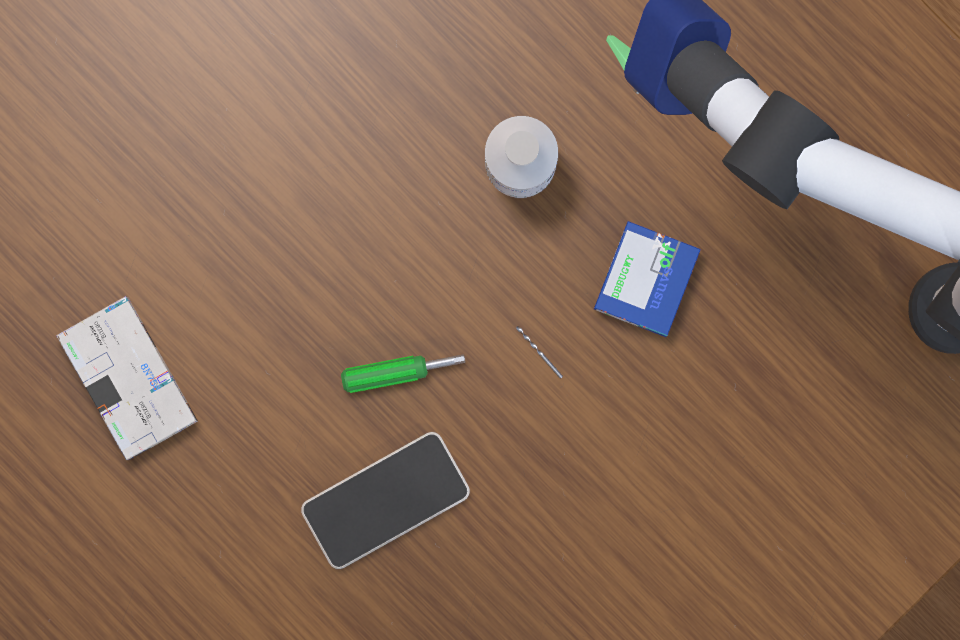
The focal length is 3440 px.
1. What's the depth to the spot at pixel (550, 168)?
approximately 3.06 metres
2. Give me the depth of the box located at (647, 279).
approximately 3.14 metres
3. the depth at the phone located at (385, 500)?
approximately 3.15 metres
4. Report the point-to-point distance between the spot at pixel (69, 357) and the box located at (647, 279).
approximately 0.53 metres
5. Tell me the distance between the camera and the spot at pixel (69, 357).
approximately 3.14 metres
6. what is distance of the spot at pixel (804, 99) to the camera
approximately 3.17 metres
7. depth of the spot at pixel (432, 495)
approximately 3.15 metres
